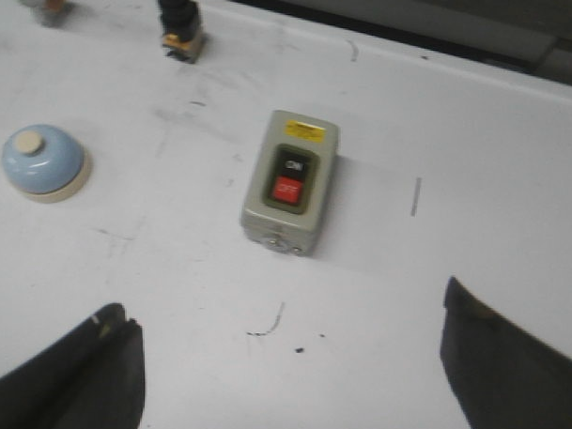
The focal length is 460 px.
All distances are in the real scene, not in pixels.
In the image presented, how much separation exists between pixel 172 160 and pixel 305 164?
12.5 centimetres

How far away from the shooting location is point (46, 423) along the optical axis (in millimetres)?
75

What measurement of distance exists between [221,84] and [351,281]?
0.707 feet

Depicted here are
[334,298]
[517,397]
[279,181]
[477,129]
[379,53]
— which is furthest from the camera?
[379,53]

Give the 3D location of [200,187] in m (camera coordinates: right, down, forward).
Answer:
(-0.071, -0.023, 0.385)

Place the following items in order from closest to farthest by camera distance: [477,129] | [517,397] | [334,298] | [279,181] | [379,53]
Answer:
[517,397] → [279,181] → [334,298] → [477,129] → [379,53]

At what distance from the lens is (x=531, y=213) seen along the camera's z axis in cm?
39.4

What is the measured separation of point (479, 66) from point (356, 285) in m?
0.257

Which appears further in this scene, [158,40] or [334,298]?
[158,40]

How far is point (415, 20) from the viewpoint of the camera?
1.461 ft

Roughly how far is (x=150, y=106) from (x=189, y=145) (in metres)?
0.055

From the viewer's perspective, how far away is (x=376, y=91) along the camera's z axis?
43.5cm

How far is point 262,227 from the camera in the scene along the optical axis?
0.336 meters

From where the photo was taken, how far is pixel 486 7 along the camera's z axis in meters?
0.395

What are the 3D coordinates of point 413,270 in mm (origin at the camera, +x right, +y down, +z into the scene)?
(101, 44, 368)

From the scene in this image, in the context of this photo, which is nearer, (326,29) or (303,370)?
(303,370)

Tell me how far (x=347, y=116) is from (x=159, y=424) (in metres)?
0.290

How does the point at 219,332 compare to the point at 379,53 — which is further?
the point at 379,53

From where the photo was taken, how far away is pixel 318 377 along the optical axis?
33.2cm

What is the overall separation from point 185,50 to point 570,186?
36.0cm

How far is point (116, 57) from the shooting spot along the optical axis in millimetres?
433

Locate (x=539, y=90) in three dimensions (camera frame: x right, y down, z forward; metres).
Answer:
(0.241, -0.118, 0.445)

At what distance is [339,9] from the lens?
0.459 metres
